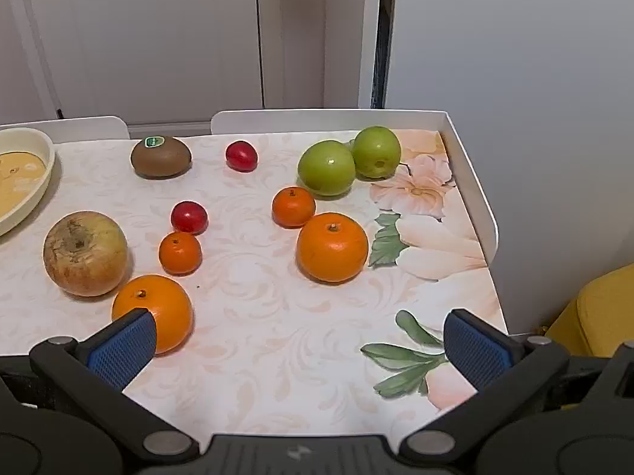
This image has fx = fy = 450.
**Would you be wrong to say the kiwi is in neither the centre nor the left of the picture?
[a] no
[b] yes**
b

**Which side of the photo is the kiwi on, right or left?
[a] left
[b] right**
a

